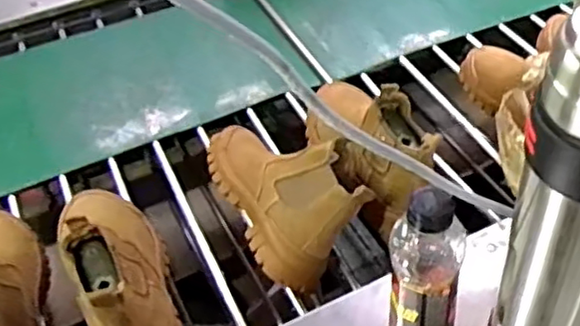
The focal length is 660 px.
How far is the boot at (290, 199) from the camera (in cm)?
87.2
